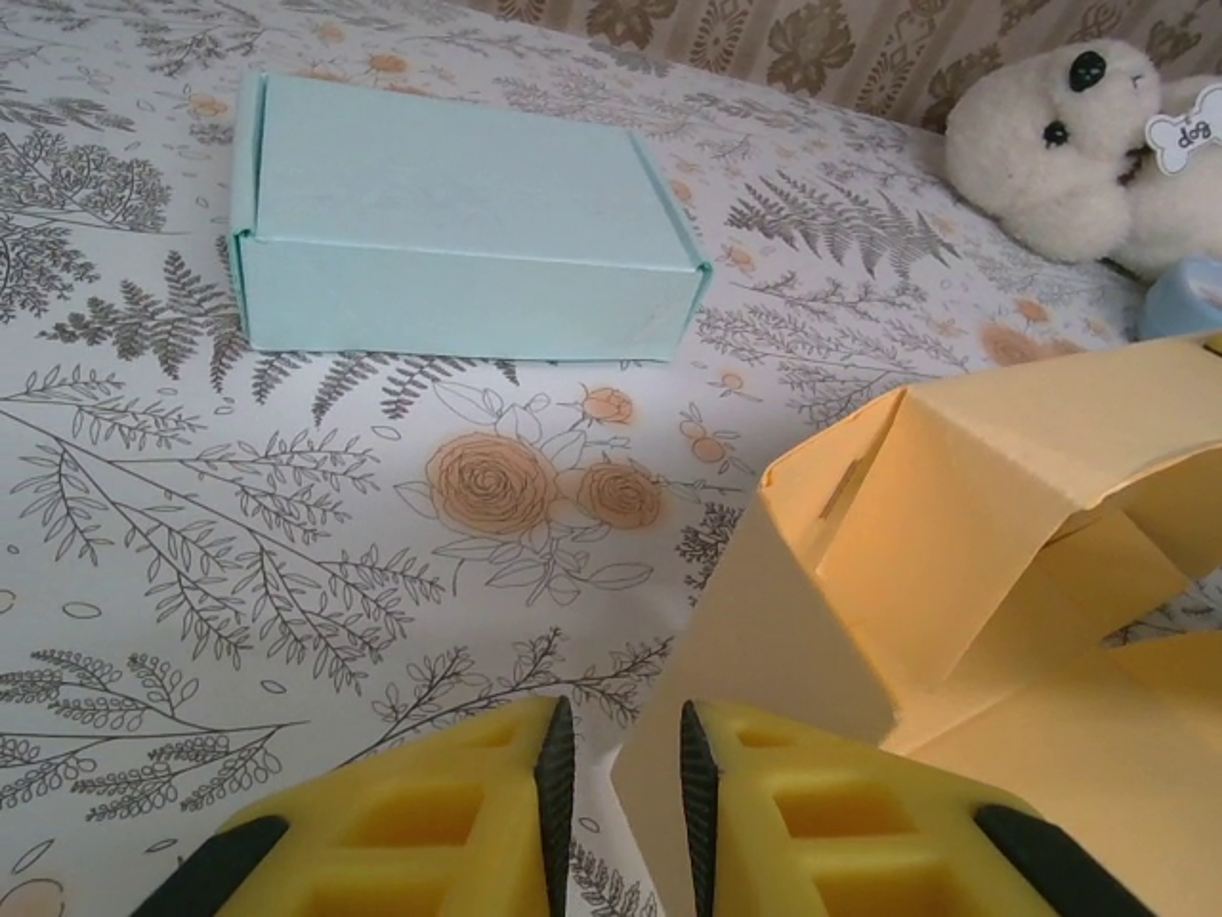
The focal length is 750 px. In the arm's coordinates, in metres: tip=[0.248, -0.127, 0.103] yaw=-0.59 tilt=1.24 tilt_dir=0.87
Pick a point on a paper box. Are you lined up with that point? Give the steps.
Paper box: pixel (923, 581)
Going straight down, the gripper lands at: (501, 907)
Error right in the image ~ 0.061 m
Error up in the image ~ 0.040 m
Image right, in the arm's axes = (cos(yaw), sin(yaw)) = (cos(-0.59), sin(-0.59)) = (0.831, -0.556)
Image up, in the arm's axes = (-sin(yaw), cos(yaw)) = (0.556, 0.831)
Move = error right * image right + error up * image up = 0.061 * (0.831, -0.556) + 0.040 * (0.556, 0.831) = (0.073, -0.001) m
Goal = tip + move = (0.248, -0.127) + (0.073, -0.001) = (0.321, -0.128) m
Length of the move = sqrt(0.073**2 + (-0.001)**2) = 0.073 m
Lined up (within 0.02 m)? 0.073 >= 0.02, so no
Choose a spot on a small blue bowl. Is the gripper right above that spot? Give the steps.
Small blue bowl: pixel (1186, 297)
Going straight down, the gripper lands at: (501, 907)
Error right in the image ~ 0.332 m
Error up in the image ~ 0.299 m
Image right, in the arm's axes = (cos(yaw), sin(yaw)) = (cos(-0.59), sin(-0.59)) = (0.831, -0.556)
Image up, in the arm's axes = (-sin(yaw), cos(yaw)) = (0.556, 0.831)
Move = error right * image right + error up * image up = 0.332 * (0.831, -0.556) + 0.299 * (0.556, 0.831) = (0.442, 0.064) m
Goal = tip + move = (0.248, -0.127) + (0.442, 0.064) = (0.690, -0.063) m
Length of the move = sqrt(0.442**2 + 0.064**2) = 0.447 m
Lined up (within 0.02 m)? 0.447 >= 0.02, so no
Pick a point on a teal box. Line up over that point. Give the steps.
Teal box: pixel (405, 224)
Going straight down, the gripper lands at: (501, 907)
Error right in the image ~ -0.057 m
Error up in the image ~ 0.172 m
Image right, in the arm's axes = (cos(yaw), sin(yaw)) = (cos(-0.59), sin(-0.59)) = (0.831, -0.556)
Image up, in the arm's axes = (-sin(yaw), cos(yaw)) = (0.556, 0.831)
Move = error right * image right + error up * image up = -0.057 * (0.831, -0.556) + 0.172 * (0.556, 0.831) = (0.048, 0.175) m
Goal = tip + move = (0.248, -0.127) + (0.048, 0.175) = (0.296, 0.048) m
Length of the move = sqrt(0.048**2 + 0.175**2) = 0.181 m
Lined up before moving (within 0.02 m)? 0.181 >= 0.02, so no
